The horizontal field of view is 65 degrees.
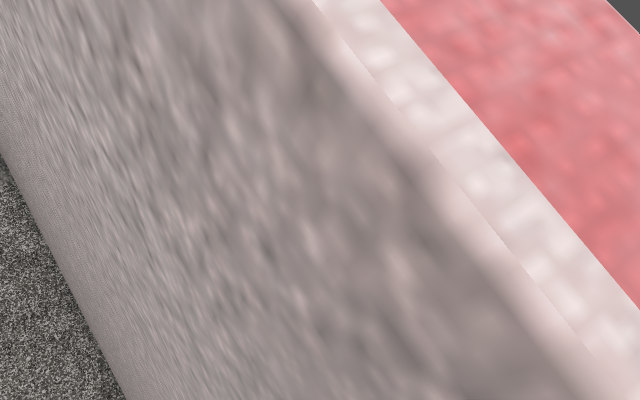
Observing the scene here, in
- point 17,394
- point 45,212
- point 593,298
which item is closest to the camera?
point 593,298

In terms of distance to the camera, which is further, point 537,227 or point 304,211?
point 304,211

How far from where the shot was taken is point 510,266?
0.208ft

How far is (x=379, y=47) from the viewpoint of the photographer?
0.240 ft

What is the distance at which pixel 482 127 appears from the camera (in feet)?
0.235

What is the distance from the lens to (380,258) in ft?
0.274

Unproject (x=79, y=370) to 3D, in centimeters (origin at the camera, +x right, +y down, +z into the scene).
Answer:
(-84.4, 59.8, 176.5)

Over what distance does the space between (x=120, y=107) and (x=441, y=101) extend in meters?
0.143

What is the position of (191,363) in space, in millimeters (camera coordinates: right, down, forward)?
(-73, 93, 287)

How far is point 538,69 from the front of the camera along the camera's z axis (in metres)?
0.082

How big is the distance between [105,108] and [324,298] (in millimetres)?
141

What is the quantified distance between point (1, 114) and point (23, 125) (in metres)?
0.340

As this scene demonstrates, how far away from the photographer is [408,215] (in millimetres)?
73

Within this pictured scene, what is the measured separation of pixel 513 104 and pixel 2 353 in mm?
2062

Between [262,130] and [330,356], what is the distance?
0.182 ft

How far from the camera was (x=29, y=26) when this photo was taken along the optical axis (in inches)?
10.54

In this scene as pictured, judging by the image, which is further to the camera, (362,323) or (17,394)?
(17,394)

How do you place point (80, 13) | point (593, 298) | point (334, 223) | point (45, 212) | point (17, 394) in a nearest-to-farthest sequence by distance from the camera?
point (593, 298)
point (334, 223)
point (80, 13)
point (45, 212)
point (17, 394)

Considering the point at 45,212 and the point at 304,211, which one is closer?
the point at 304,211

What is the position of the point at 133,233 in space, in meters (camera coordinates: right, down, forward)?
(-0.099, 0.018, 0.267)

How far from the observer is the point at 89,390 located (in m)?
1.745

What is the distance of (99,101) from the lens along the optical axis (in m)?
0.205

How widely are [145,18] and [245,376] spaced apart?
0.133m
